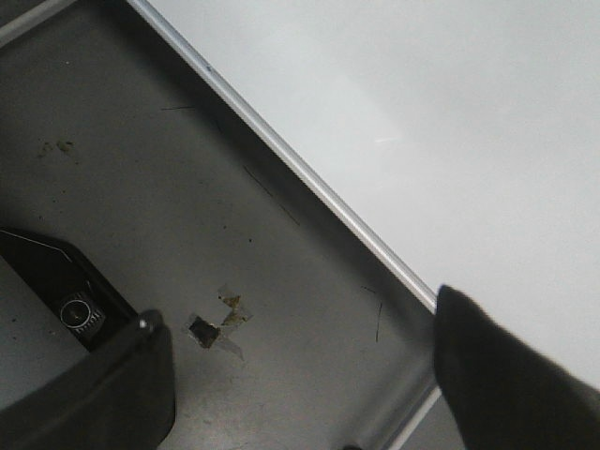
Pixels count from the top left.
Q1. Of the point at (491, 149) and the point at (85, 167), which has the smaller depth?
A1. point at (491, 149)

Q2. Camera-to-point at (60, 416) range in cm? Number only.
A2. 6.9

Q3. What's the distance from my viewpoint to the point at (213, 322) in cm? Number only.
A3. 100.7

